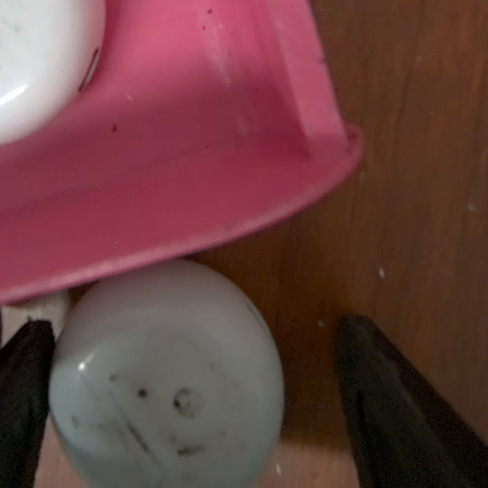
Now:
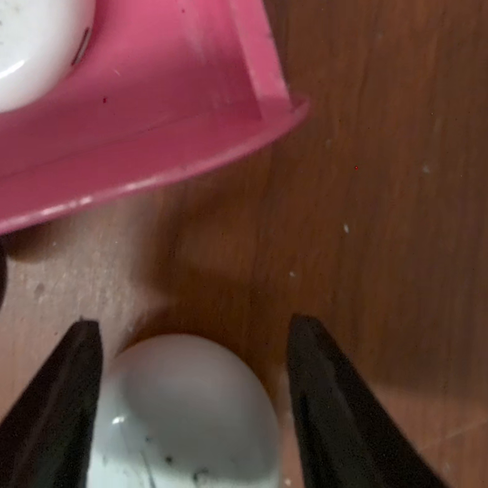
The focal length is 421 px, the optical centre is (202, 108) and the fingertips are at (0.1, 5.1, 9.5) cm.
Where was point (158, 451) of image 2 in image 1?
out of view
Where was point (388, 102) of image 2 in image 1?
[429, 131]
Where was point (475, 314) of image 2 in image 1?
out of view
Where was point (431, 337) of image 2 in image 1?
[477, 395]
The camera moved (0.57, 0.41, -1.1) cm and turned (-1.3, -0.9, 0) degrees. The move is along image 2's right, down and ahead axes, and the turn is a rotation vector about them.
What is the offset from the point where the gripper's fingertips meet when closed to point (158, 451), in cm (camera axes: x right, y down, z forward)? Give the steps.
Same point in image 1: out of view, so can't triangulate
Depth by eye ≈ 8.5 cm
Right of the camera ≈ -0.9 cm
Down from the camera ≈ 6.5 cm
From the fingertips = (right, down, depth) − fingertips = (-0.9, 6.5, 8.5) − (0.1, 5.1, 9.5) = (-1.0, 1.4, -1.0) cm
Between the fingers? yes
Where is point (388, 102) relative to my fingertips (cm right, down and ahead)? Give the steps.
Same point in image 1: (429, 131)
Lens distortion: small
With the camera's turn undone = (429, 131) rotated by (1.3, 0.9, 0) degrees = (437, 122)
Disparity in x = 437 − 388 = 49 px
Pixels from centre = 437 − 202 = 235 px
Depth = (focal length × move right − pixels from centre × move ahead) / disparity = (421 × 0.57 − 235 × (-1.1)) / 49 = (239.97 − (-258.5)) / 49 = 498.47 / 49 = 10.2 cm
Right of the camera = (x − centre x) × depth / focal length = (388 − 202) × 10.2 / 421 = 4.5 cm
Down from the camera = (y − centre y) × depth / focal length = (102 − 108) × 10.2 / 421 = -0.1 cm
From the fingertips = (right, down, depth) − fingertips = (4.5, -0.1, 10.2) − (0.1, 5.1, 9.5) = (4.4, -5.2, 0.7) cm
Between the fingers? no
